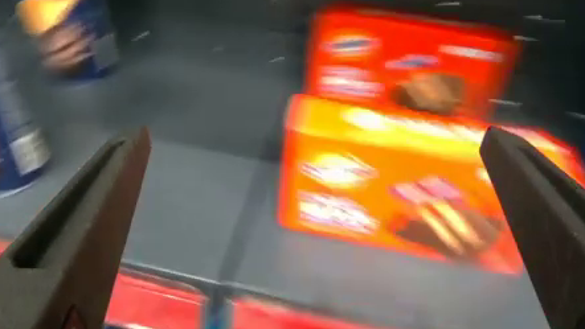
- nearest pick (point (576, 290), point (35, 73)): Point (576, 290)
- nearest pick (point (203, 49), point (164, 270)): Point (164, 270)
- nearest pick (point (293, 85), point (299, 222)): Point (299, 222)
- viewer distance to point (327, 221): 0.312 m
